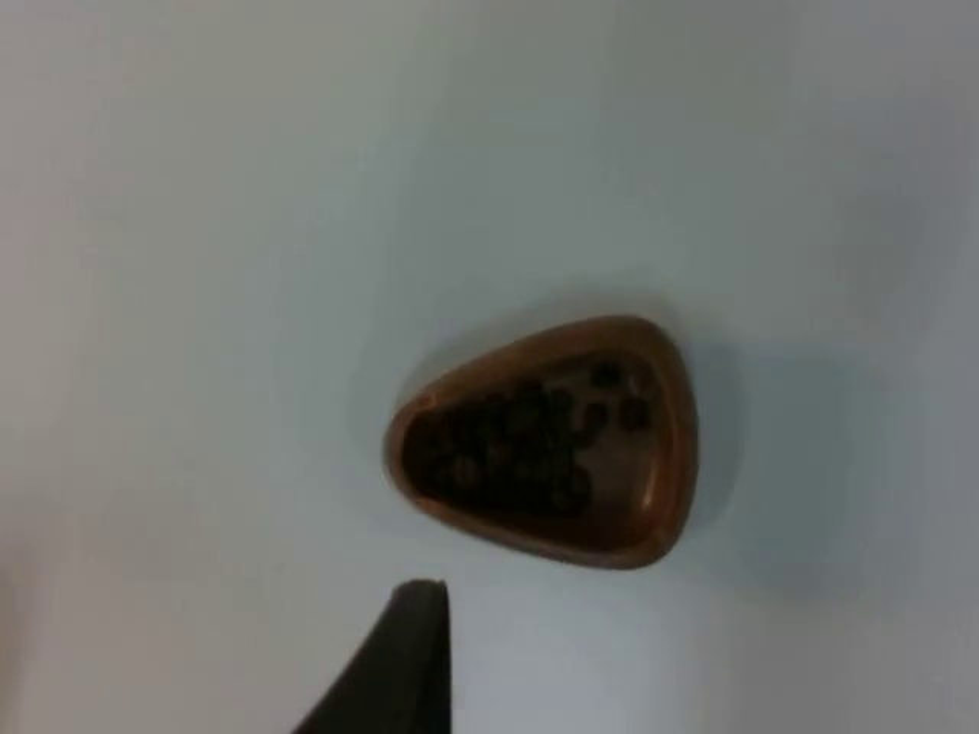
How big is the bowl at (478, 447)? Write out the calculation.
Actual size ≈ 9.7 cm
Edge pixels: (386, 442), (696, 442)
Size in pixels = 696 − 386 = 310 px
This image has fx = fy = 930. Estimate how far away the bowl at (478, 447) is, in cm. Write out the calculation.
Depth = focal length × actual size / size in pixels = 930 × 9.7 / 310 = 29.1 cm
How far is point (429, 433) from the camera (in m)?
0.298
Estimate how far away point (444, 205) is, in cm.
30.6
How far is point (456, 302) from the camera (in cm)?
30.6
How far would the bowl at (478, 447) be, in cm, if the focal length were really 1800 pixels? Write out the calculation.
Depth = focal length × actual size / size in pixels = 1800 × 9.7 / 310 = 56.3 cm
